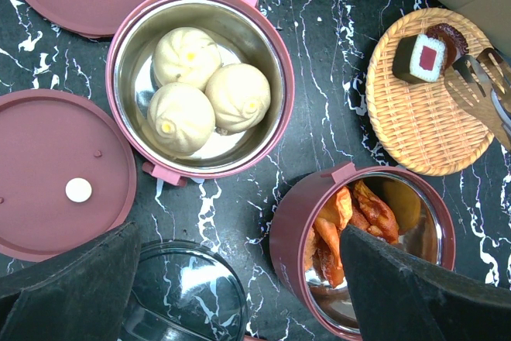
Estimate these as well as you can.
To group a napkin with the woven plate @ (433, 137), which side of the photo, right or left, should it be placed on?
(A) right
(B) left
A
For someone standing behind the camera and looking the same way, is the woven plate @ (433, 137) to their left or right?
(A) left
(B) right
B
